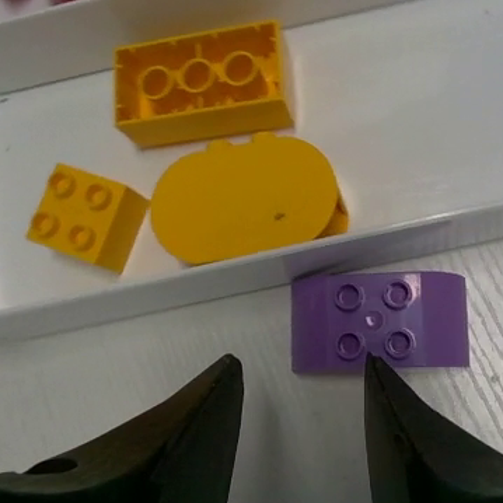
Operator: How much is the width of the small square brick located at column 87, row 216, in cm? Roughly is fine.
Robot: I'd say 4 cm.
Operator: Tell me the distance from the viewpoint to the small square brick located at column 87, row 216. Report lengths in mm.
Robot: That's 200 mm.
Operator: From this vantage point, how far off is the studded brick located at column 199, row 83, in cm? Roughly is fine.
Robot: Around 21 cm.
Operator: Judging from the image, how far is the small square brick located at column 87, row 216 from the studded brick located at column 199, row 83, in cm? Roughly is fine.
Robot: 7 cm
